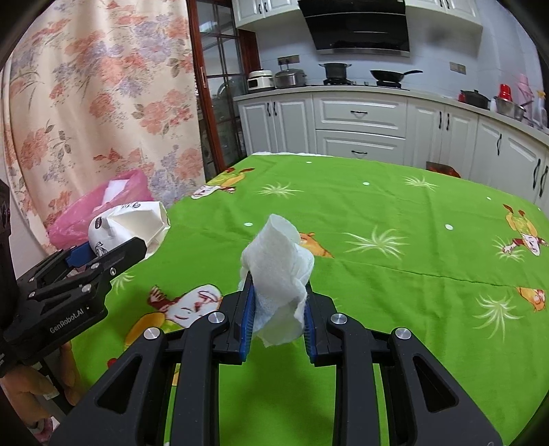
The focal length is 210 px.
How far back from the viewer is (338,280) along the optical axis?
7.26 inches

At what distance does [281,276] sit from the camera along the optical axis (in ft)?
0.317

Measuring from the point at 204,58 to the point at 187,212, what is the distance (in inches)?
82.06

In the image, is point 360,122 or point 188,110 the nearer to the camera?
point 188,110

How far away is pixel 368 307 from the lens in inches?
6.12

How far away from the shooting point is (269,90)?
1556 millimetres

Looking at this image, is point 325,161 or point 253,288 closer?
point 253,288

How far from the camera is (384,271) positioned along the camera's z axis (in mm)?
181

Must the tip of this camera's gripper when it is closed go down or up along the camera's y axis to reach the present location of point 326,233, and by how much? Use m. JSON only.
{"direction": "up", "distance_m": 0.029}

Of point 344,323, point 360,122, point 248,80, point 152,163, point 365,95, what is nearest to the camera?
point 344,323

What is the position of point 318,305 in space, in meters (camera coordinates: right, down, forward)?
(0.019, 0.034, 0.086)

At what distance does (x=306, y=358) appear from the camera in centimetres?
13.2

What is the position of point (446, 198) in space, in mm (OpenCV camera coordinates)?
(282, -47, 264)

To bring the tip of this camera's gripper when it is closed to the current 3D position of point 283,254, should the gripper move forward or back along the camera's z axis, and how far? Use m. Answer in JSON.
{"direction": "back", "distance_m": 0.030}

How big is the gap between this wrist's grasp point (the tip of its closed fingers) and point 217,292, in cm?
9.1

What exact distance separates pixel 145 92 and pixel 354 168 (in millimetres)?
639

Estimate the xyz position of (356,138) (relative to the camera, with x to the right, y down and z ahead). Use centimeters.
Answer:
(62.4, -68.2, 145.9)

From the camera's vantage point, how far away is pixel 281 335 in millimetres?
99

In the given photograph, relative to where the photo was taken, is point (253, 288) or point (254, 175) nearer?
point (253, 288)

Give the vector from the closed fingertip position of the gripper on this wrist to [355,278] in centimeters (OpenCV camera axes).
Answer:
(7.2, 1.1, 5.2)

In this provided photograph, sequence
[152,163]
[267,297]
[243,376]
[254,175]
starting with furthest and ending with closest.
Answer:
[152,163], [254,175], [243,376], [267,297]

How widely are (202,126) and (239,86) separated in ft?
2.311

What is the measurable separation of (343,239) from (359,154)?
5.031 feet

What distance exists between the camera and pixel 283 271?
97mm

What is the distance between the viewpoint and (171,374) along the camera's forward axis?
0.190 ft

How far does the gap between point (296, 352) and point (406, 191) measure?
293 mm

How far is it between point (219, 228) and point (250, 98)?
72.40 inches
